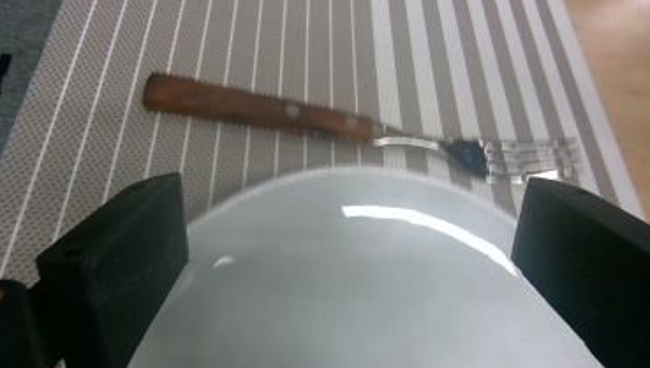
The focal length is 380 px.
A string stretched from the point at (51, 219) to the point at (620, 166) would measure twenty-eight centimetres.
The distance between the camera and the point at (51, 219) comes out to fourteen centimetres.
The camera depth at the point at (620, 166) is twenty-two centimetres.
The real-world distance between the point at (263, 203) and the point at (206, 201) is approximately three centimetres.
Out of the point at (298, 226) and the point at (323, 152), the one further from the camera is the point at (323, 152).
